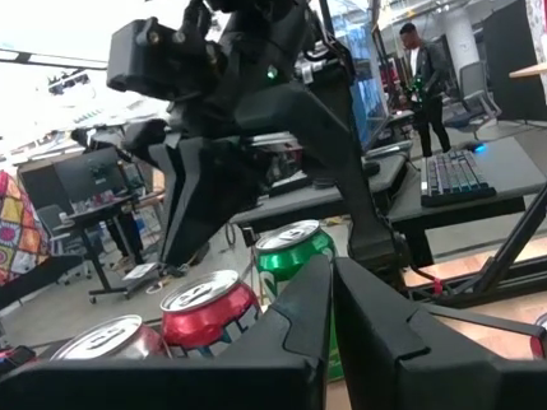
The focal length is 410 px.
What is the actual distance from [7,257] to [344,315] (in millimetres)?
5866

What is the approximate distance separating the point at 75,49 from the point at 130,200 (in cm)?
152.6

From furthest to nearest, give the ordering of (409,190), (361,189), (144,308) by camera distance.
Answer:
(144,308) > (409,190) > (361,189)

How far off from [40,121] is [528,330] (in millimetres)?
5652

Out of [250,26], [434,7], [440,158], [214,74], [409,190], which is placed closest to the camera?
[214,74]

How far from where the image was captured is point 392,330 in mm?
65

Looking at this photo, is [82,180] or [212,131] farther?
[82,180]

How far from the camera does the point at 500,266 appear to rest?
595 mm

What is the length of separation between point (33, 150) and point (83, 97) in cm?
86.7

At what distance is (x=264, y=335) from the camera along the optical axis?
6.5 cm

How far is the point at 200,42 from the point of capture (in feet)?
0.766

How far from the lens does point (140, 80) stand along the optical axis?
0.231 meters

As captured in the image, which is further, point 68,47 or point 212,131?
point 68,47

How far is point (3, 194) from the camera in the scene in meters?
5.030

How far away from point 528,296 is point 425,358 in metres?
0.647

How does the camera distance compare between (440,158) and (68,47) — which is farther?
(68,47)

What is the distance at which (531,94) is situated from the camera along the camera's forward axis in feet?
13.557

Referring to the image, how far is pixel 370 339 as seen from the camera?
6.9cm

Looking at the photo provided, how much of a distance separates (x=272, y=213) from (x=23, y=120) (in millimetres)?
4920

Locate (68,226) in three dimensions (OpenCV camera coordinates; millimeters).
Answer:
(-1860, 191, 3834)

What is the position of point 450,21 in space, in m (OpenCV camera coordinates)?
(2.026, -2.104, 4.578)

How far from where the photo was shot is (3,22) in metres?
3.548

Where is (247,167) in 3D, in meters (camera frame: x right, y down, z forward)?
(-0.015, -0.023, 0.251)
